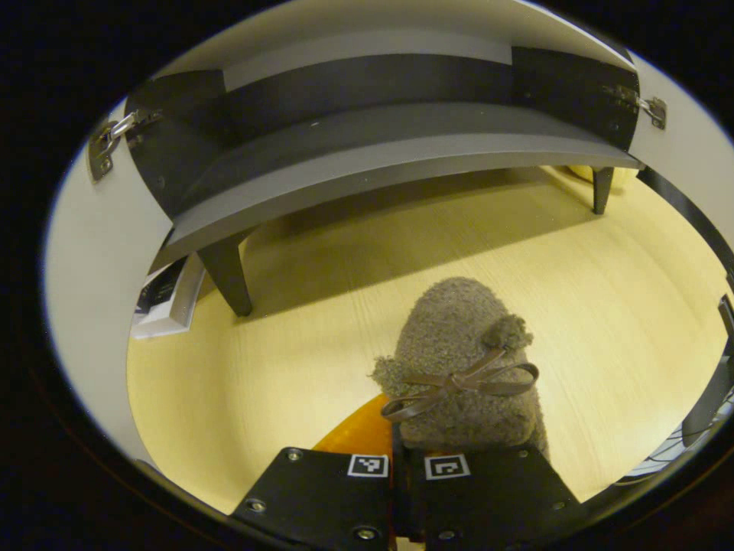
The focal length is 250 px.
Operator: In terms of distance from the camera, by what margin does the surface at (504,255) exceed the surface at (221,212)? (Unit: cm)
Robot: 6.7 centimetres.
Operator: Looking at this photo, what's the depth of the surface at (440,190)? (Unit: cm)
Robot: 27.4 centimetres.
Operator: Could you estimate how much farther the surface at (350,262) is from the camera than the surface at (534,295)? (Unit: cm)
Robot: 6.1 centimetres.
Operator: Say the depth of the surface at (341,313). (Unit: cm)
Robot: 19.3 centimetres.
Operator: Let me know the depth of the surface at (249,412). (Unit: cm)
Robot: 15.0 centimetres.
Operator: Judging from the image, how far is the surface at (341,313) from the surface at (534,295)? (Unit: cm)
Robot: 15.8 centimetres.
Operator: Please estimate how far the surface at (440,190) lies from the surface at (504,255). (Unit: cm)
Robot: 13.2 centimetres.
